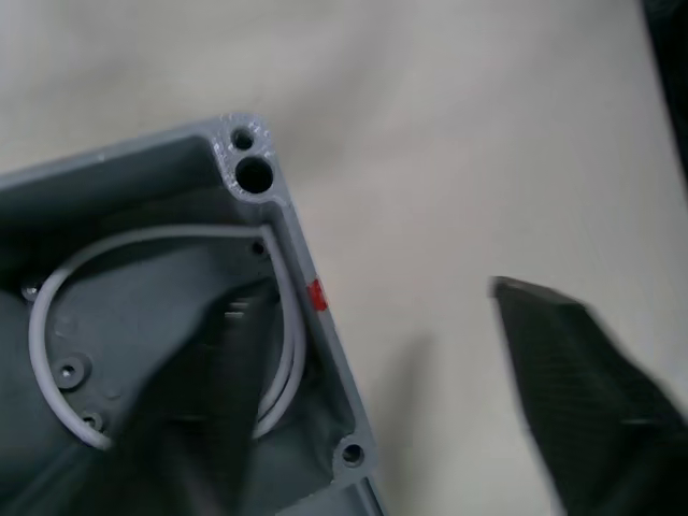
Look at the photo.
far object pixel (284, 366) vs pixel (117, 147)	pixel (284, 366)
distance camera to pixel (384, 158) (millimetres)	132
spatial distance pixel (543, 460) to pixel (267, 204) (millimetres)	69
